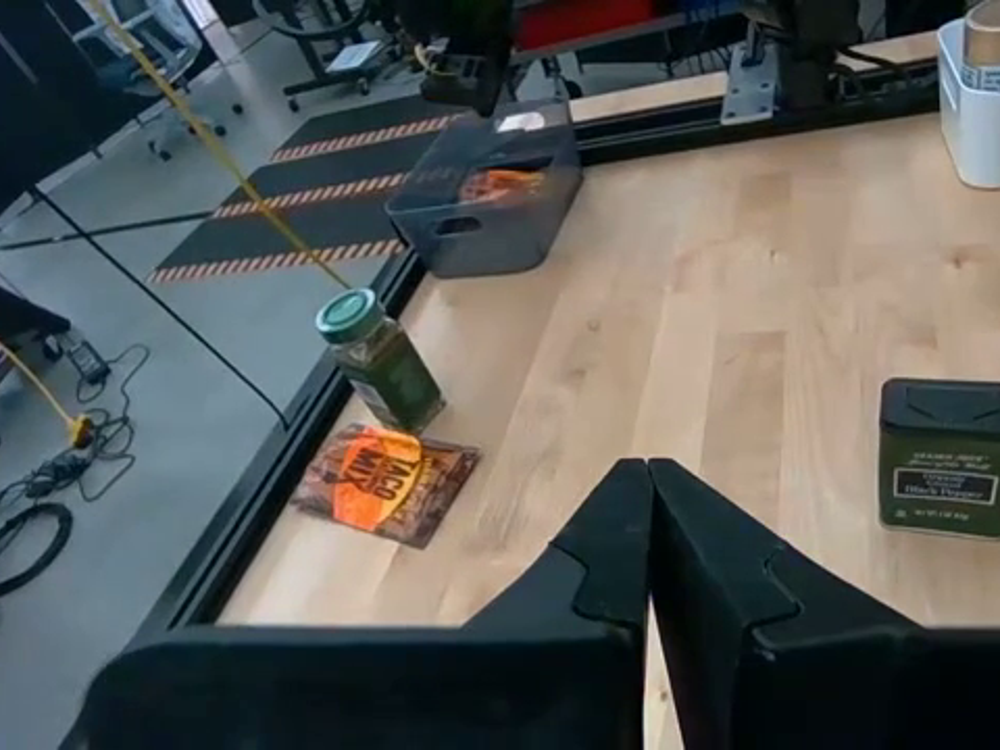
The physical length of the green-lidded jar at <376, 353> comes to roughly 4 in.
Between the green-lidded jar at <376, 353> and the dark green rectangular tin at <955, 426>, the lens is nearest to the dark green rectangular tin.
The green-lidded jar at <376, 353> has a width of 2 in.
